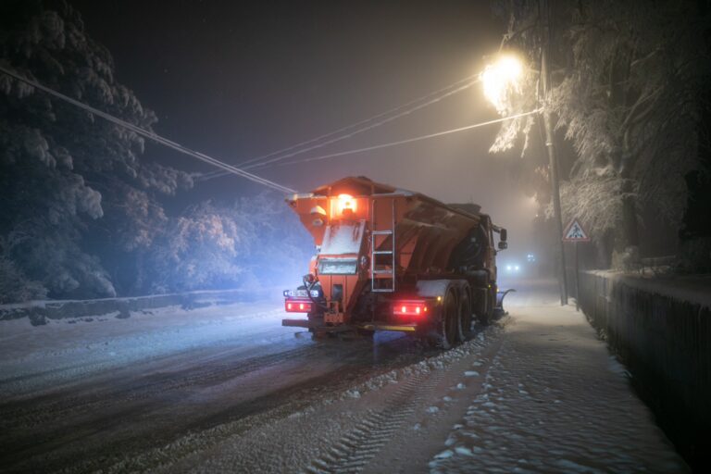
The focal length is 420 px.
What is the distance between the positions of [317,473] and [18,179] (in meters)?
14.2

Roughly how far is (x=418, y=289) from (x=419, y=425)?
4.50 meters

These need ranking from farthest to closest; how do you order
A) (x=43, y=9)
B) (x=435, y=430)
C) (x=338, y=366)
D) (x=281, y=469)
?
1. (x=43, y=9)
2. (x=338, y=366)
3. (x=435, y=430)
4. (x=281, y=469)

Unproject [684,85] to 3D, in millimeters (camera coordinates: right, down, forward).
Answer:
(7319, -3366, 9430)

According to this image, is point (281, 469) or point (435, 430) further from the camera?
point (435, 430)

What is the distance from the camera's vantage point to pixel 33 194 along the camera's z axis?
13.0 m

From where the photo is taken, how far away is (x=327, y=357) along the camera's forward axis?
26.7ft

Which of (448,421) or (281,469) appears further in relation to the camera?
(448,421)

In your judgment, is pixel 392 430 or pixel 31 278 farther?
pixel 31 278

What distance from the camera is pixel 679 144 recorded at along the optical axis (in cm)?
1034

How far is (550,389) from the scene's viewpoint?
16.8 feet

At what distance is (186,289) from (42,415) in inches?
595

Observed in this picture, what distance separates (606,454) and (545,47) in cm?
1416

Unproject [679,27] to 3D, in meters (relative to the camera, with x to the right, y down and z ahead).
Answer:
(7.62, -4.94, 9.98)

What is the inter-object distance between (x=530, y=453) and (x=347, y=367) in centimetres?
430

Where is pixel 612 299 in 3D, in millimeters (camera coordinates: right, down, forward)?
(5519, 1343, 9109)

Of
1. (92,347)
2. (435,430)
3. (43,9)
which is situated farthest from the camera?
(43,9)

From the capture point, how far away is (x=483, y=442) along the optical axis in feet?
11.8

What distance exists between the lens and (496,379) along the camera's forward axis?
5.69m

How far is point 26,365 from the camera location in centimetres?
782

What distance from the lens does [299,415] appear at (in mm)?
4723

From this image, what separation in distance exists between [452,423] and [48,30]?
617 inches

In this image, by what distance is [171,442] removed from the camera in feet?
13.3
